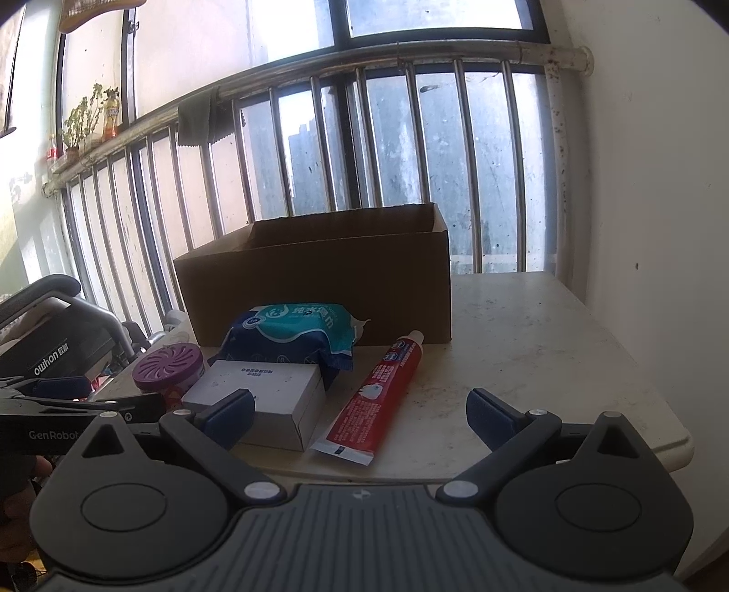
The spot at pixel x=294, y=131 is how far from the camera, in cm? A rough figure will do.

About 78 cm.

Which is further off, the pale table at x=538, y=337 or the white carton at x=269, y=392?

The pale table.

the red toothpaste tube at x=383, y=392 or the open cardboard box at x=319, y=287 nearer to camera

The red toothpaste tube.

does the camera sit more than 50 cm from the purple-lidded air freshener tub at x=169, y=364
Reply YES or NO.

NO.

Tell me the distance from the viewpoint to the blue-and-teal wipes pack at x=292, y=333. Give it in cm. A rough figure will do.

About 26 cm.

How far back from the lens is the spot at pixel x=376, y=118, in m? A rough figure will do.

About 0.75 m.

